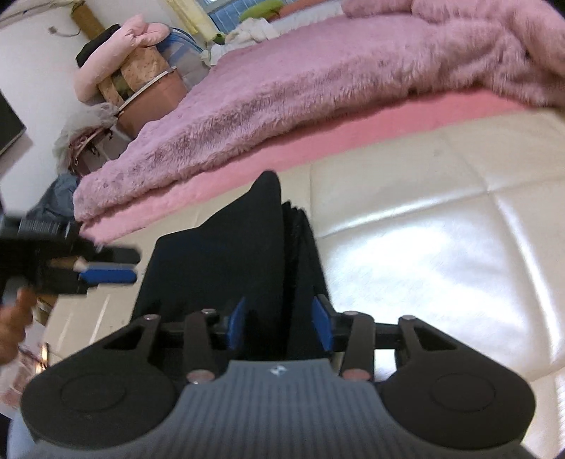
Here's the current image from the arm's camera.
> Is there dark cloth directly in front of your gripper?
Yes, there is.
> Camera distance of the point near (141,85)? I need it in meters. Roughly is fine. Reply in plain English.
The point near (141,85) lies at roughly 1.5 m from the camera.
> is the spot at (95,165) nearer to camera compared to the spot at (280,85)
No
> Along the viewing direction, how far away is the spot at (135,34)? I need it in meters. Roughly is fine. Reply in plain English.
Measured from the camera, the spot at (135,34) is 1.2 m away.
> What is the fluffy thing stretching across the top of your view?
A pink blanket
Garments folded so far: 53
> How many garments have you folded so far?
53 garments
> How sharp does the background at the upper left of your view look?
The background there looks somewhat soft and blurry.
